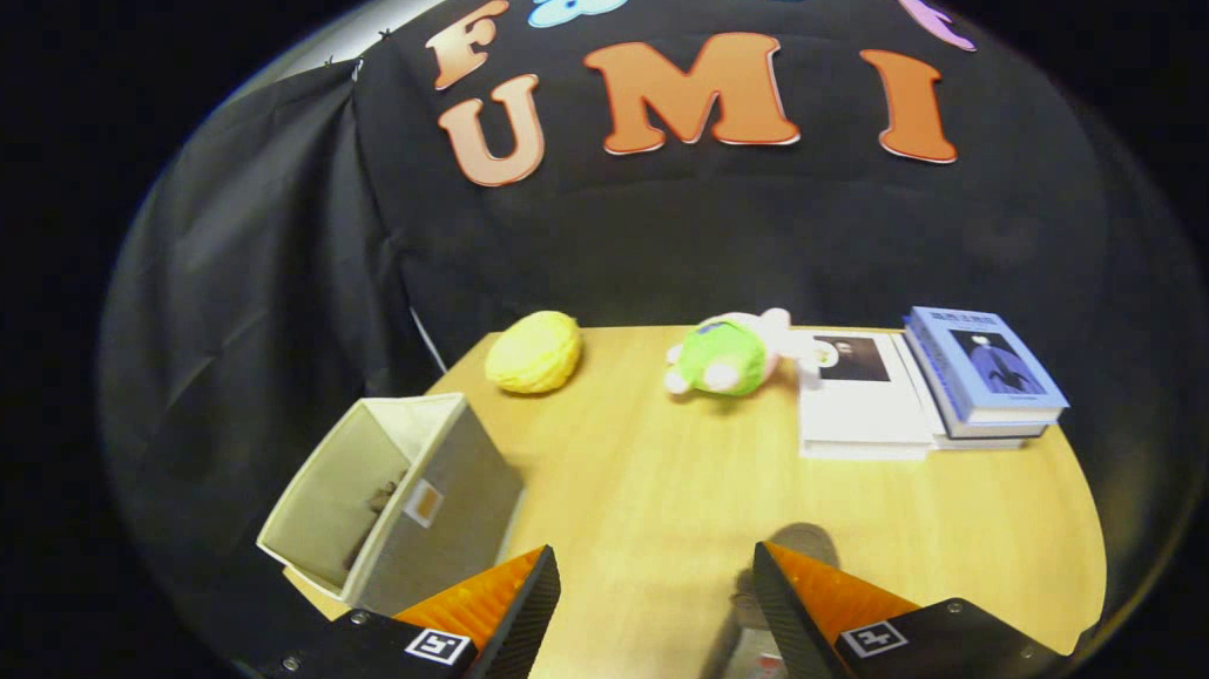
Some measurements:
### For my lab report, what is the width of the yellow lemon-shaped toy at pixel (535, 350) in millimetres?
152 mm

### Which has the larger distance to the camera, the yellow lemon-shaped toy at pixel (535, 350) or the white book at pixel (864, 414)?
the yellow lemon-shaped toy

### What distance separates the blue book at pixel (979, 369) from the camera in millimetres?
346 mm

